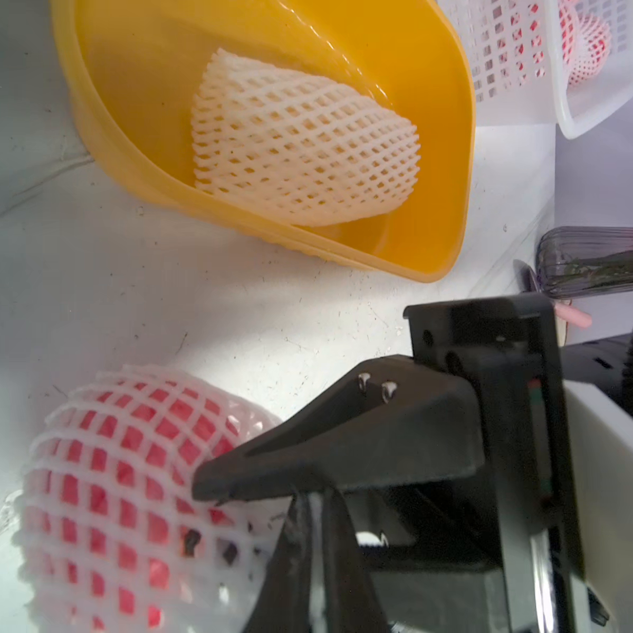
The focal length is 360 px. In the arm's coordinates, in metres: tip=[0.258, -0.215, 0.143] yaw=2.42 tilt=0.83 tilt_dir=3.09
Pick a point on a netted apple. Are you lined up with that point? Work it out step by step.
Netted apple: pixel (131, 493)
Where the gripper would land if it went straight down: (168, 415)
Offset right in the image: about -0.037 m
Offset up in the image: about 0.005 m (as if seen from straight overhead; perspective puts the point's pixel below the landing spot)
Image right, in the arm's axes = (cos(yaw), sin(yaw)) = (cos(2.42), sin(2.42)) = (-0.751, 0.661)
Image up, in the arm's axes = (-sin(yaw), cos(yaw)) = (-0.661, -0.751)
Move = offset right * image right + offset up * image up = -0.037 * (-0.751, 0.661) + 0.005 * (-0.661, -0.751) = (0.024, -0.028) m
New position = tip + move = (0.258, -0.215) + (0.024, -0.028) = (0.282, -0.243) m
Distance to move = sqrt(0.024^2 + (-0.028)^2) = 0.037 m
Lined up (within 0.02 m)? 0.037 >= 0.02, so no
